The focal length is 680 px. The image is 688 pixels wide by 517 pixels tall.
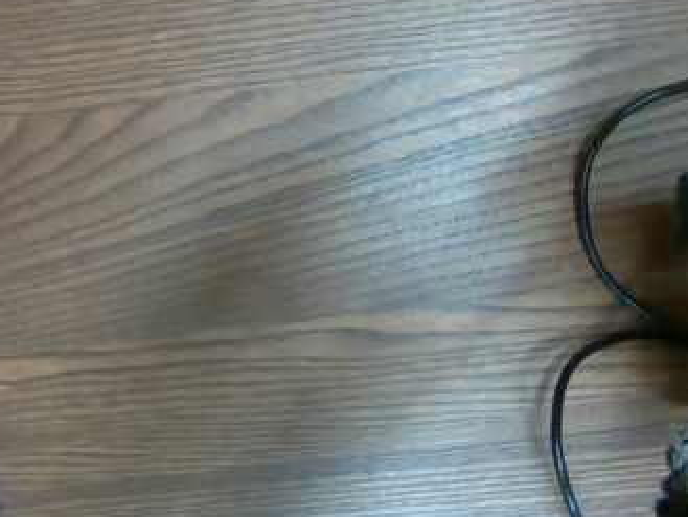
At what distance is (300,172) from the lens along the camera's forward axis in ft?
1.131

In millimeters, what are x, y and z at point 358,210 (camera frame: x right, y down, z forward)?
(7, -24, 346)

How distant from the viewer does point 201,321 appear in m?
0.350

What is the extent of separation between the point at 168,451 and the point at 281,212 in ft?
0.452

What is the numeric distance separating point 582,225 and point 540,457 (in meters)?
0.121

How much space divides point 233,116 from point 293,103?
31 millimetres

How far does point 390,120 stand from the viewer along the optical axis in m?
0.342

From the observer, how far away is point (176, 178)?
34.6 cm

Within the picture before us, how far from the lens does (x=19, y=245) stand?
0.349 meters

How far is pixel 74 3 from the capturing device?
34.1cm

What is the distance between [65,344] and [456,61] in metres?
0.247

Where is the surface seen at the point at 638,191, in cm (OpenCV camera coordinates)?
(14.9, -3.4, 34.3)

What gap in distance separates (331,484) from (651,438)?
0.547ft

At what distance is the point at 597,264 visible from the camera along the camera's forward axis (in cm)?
34.3

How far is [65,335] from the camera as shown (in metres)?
0.352

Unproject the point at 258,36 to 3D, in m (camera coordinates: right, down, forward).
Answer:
(-0.043, -0.112, 0.341)

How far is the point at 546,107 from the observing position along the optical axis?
34.1 cm

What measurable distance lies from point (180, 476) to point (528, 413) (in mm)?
183
